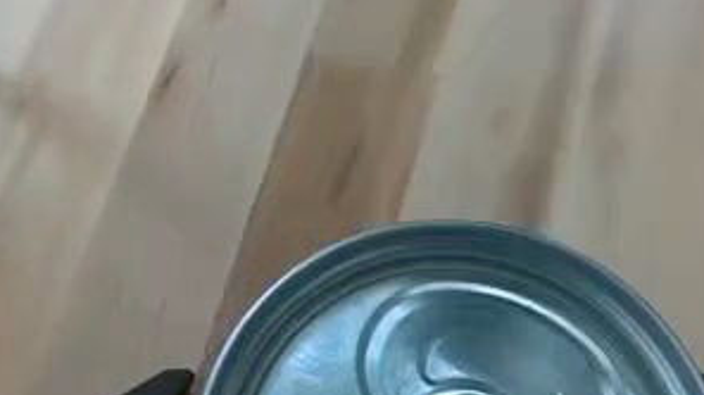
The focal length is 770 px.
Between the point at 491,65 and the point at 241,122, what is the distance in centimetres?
8.5

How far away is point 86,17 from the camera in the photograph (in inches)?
10.47

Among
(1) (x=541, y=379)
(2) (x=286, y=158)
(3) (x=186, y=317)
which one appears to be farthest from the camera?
(2) (x=286, y=158)

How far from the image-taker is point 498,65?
0.261 m

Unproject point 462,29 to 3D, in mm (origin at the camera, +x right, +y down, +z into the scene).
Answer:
(37, -56, 267)

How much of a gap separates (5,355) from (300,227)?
3.66 inches

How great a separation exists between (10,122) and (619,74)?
199 mm

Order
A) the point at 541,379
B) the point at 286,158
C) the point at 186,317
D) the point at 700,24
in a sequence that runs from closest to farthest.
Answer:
the point at 541,379 → the point at 186,317 → the point at 286,158 → the point at 700,24

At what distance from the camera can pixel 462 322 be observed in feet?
0.284

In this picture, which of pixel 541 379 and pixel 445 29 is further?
pixel 445 29

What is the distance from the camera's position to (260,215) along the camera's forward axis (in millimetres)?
237

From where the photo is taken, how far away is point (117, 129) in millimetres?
249

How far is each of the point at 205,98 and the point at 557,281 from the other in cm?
18.5

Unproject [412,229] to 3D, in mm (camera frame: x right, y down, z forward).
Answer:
(7, 4, 92)

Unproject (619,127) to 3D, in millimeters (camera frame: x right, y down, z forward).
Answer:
(87, -22, 252)

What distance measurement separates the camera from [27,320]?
22.3 cm

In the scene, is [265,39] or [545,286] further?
[265,39]

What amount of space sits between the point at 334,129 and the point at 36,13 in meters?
0.109

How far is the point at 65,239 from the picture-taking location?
0.233 meters

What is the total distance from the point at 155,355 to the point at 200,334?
1.4 centimetres

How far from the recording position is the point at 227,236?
0.234m

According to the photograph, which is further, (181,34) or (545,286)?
(181,34)

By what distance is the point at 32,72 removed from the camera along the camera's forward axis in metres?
0.257
